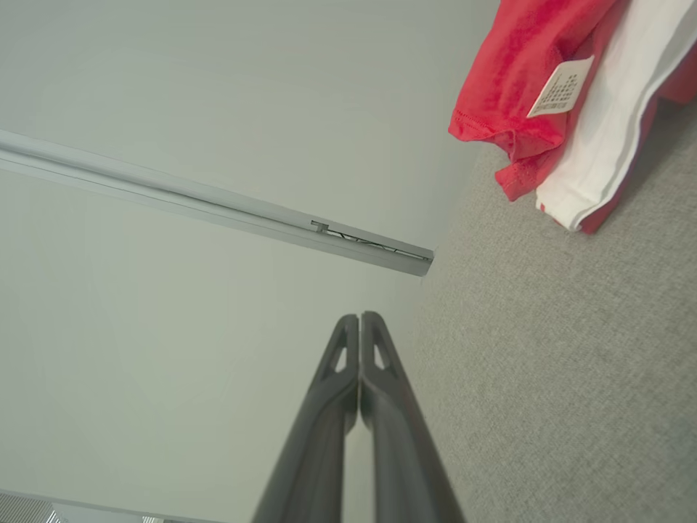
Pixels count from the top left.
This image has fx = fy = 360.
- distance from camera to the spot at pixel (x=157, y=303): 77.8 cm
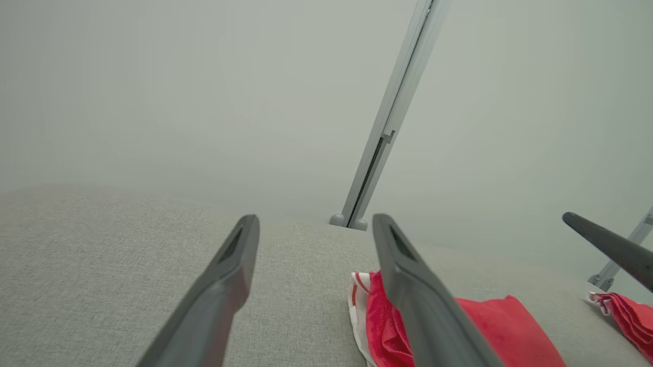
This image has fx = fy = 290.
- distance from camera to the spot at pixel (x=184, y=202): 40.5 cm
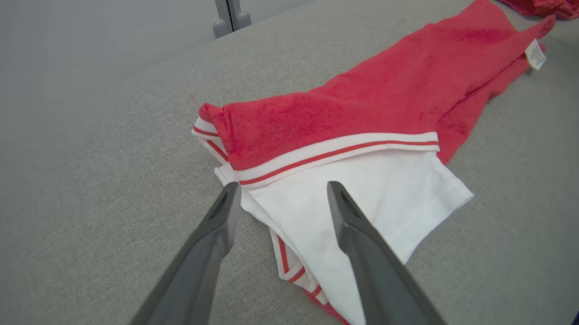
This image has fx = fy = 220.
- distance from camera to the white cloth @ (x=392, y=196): 16.8 cm
